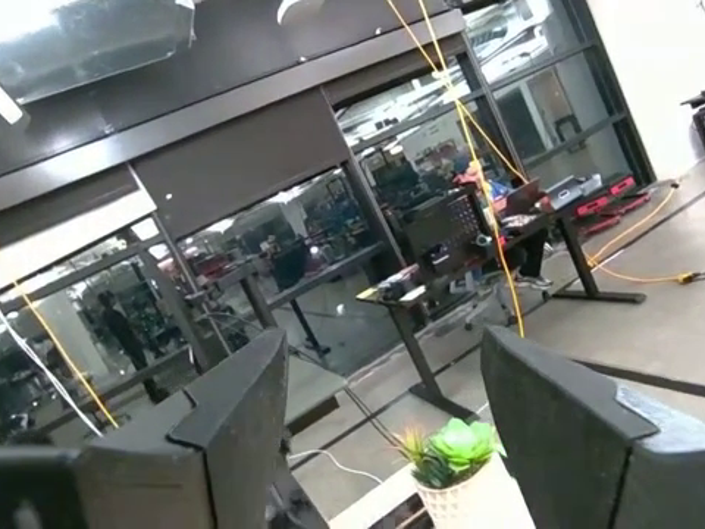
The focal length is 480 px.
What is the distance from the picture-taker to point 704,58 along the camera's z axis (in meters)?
4.644

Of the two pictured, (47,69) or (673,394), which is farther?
(47,69)

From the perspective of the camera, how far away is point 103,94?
335.9cm

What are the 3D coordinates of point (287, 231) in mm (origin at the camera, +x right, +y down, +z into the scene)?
(-548, -275, 3983)

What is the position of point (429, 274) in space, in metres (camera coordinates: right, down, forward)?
(0.435, 0.054, 2.716)

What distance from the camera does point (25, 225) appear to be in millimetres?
3264

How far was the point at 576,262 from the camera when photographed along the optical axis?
3.502m

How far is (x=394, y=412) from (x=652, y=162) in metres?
3.914

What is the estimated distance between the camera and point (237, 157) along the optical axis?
3.665m

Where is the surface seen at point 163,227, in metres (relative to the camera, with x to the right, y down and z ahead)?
(-1.400, -0.277, 3.506)

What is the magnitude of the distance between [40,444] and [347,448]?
6.547 feet

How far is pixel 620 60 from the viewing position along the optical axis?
4841 mm

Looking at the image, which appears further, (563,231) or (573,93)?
(573,93)

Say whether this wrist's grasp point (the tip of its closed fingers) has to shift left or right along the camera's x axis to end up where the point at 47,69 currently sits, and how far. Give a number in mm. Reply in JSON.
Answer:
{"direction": "left", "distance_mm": 1940}

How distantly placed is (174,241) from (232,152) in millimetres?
816

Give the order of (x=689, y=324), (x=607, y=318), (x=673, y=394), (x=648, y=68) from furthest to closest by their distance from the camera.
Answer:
(x=648, y=68) → (x=607, y=318) → (x=689, y=324) → (x=673, y=394)

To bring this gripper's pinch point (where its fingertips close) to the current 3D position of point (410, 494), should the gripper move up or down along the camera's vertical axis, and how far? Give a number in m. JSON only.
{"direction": "down", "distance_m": 0.409}

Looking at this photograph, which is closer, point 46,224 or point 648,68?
point 46,224

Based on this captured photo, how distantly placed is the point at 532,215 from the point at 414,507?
256.4 centimetres

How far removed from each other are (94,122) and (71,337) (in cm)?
154.8

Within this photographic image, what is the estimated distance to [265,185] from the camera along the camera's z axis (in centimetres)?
373.5

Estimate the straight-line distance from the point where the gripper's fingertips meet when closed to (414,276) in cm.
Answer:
283.9

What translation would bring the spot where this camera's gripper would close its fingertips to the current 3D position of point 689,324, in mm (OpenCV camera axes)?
(1886, 317, 2579)

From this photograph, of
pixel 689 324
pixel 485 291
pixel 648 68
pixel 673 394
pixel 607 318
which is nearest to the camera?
pixel 673 394

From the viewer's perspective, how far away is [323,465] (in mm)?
3027

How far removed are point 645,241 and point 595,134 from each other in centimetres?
150.2

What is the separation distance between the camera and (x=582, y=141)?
4976 mm
